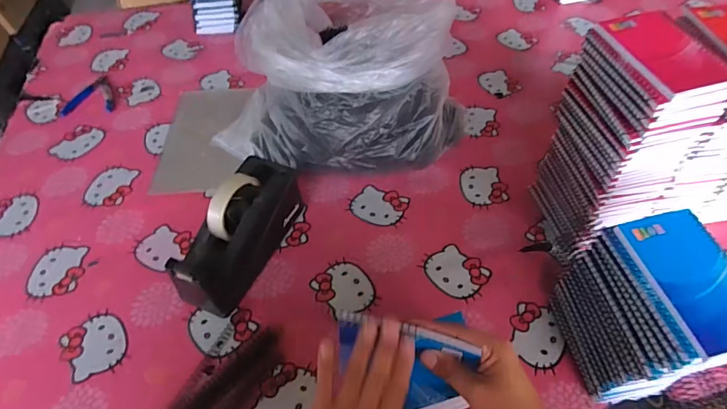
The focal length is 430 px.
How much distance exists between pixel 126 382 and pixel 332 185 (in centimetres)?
38.1

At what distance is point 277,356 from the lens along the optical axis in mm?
549

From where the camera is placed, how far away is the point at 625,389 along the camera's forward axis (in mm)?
495

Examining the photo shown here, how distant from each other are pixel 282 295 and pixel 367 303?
0.116 metres

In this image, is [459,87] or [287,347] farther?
[459,87]

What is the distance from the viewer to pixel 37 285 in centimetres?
63.7

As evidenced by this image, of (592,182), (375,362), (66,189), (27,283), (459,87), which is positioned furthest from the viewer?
(459,87)

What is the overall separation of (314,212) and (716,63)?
1.750 ft

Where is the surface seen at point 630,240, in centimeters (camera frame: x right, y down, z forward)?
(25.5, 3.5, 39.7)

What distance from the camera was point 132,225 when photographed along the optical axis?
2.267ft

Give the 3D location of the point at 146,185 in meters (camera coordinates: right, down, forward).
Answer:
(-0.363, -0.033, 0.750)

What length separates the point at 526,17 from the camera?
3.347 ft

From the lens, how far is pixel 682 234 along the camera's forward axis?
395 mm

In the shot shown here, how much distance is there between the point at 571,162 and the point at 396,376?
1.217 ft

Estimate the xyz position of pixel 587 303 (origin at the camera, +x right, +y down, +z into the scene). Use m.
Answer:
(0.249, 0.109, 0.466)

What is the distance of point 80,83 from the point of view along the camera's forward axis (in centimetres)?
93.9

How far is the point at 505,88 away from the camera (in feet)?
2.789

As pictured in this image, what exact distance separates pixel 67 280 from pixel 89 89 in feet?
1.518

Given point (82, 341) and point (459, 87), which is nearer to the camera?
point (82, 341)

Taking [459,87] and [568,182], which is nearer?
[568,182]

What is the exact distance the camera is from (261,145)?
0.743 m

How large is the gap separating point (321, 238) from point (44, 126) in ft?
2.035

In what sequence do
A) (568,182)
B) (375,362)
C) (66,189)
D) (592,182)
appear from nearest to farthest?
1. (375,362)
2. (592,182)
3. (568,182)
4. (66,189)
